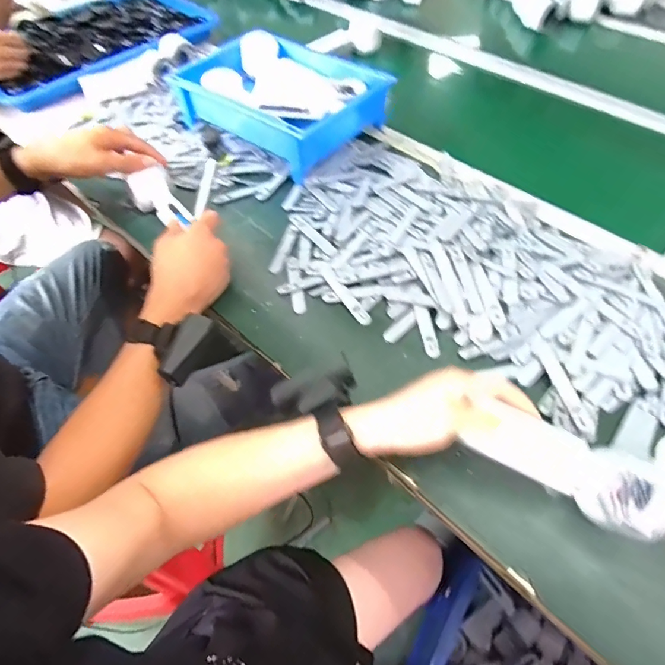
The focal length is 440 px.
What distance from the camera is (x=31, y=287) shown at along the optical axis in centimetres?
81.1

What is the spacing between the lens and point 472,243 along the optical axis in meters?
0.56

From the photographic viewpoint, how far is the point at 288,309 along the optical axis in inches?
20.88

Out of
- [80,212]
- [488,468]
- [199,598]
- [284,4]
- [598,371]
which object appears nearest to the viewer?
[488,468]

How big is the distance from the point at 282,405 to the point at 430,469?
0.16 metres

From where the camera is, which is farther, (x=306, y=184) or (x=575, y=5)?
(x=575, y=5)

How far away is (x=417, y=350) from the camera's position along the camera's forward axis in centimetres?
49.1

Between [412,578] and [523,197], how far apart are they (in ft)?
1.82

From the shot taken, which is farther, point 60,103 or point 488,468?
point 60,103

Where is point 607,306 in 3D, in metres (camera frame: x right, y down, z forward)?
(0.304, -0.029, 0.490)

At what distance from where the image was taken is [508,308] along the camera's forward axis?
49.7 centimetres

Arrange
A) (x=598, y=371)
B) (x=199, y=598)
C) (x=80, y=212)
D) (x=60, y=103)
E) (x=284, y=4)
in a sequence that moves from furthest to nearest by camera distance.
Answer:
(x=284, y=4) > (x=80, y=212) > (x=60, y=103) > (x=199, y=598) > (x=598, y=371)

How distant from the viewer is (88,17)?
988 mm

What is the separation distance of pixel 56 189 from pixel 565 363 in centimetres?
102.2

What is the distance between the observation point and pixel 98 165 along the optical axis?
577mm

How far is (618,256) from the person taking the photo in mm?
563

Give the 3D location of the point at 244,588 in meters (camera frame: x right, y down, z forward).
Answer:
(-0.106, 0.310, 0.536)

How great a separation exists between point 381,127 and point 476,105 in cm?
153.0

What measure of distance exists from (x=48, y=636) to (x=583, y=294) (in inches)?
21.19

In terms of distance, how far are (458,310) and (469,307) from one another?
0.040ft

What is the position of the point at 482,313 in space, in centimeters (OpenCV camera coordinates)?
(16.7, -2.1, 49.3)

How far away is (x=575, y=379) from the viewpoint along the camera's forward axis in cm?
44.7

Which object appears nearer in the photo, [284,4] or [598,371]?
[598,371]
